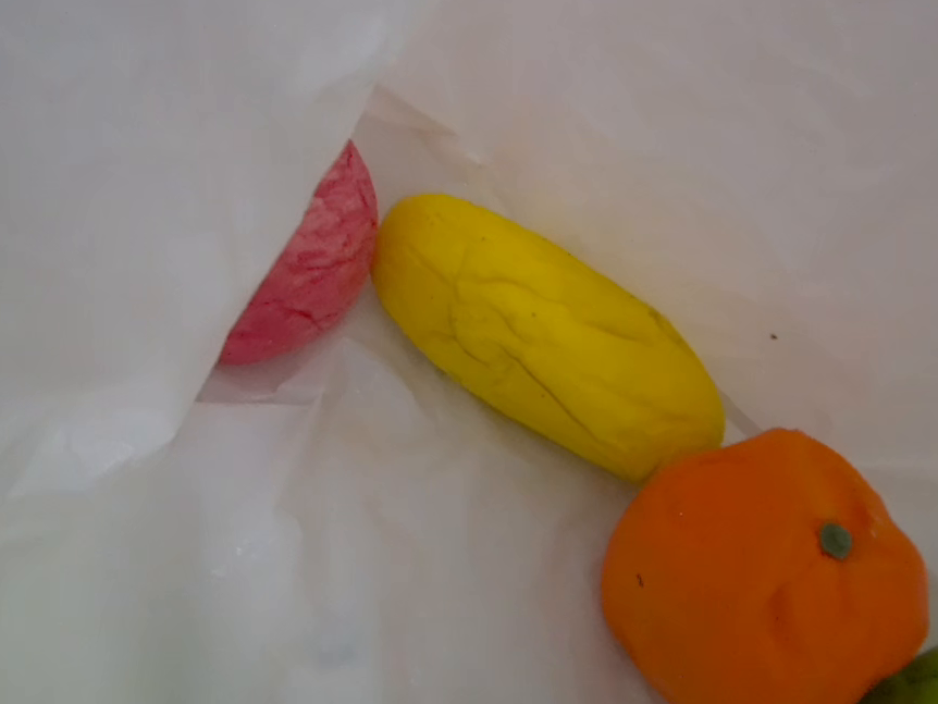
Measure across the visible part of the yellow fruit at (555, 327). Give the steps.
True span ≈ 5.1 cm
Endpoints: (500, 411), (593, 270)
Apparent span = √((593 - 500)² + (411 - 270)²) = 169 px
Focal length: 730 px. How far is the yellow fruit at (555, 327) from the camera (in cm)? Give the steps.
Depth = focal length × true span / apparent span = 730 × 5.1 / 169 = 22.0 cm
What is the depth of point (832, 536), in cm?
17.1
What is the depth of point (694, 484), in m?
0.19
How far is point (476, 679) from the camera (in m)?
0.20
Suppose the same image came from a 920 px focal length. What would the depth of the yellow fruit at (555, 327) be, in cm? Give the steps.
Depth = focal length × true span / apparent span = 920 × 5.1 / 169 = 27.8 cm
